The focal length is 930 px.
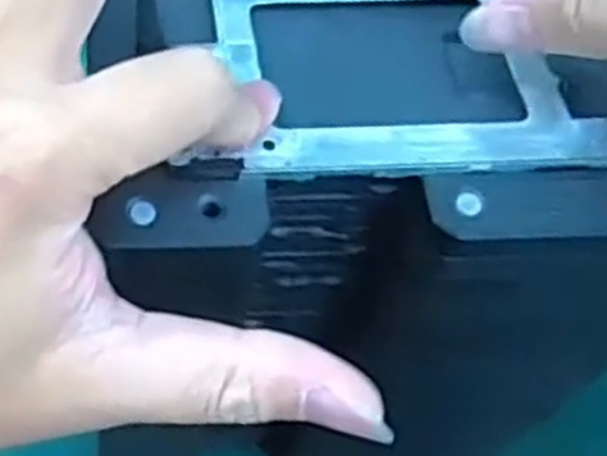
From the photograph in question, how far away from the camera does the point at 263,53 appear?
259 mm

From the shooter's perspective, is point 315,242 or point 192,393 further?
point 315,242

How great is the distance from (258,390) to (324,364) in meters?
0.014

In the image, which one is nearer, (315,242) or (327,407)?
(327,407)

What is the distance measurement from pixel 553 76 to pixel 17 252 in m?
0.159

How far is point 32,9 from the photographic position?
0.604 feet

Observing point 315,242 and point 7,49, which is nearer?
point 7,49

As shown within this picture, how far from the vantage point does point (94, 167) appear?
0.183 meters

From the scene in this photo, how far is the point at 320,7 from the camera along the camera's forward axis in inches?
10.74

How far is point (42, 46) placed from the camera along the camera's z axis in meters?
0.187

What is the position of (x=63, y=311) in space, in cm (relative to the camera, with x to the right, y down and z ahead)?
(-5.0, 1.8, 19.2)

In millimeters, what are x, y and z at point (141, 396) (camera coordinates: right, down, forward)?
(-34, 35, 196)

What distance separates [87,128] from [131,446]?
1.013 ft

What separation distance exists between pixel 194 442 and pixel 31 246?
0.298 m

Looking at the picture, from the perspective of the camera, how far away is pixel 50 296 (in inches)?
7.43

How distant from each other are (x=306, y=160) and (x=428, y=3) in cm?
7.2

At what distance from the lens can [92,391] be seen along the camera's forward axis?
195 millimetres

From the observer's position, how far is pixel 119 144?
0.609 feet

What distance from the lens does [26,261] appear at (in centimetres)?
18.3

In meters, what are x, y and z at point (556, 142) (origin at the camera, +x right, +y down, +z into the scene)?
(0.064, -0.023, 0.255)
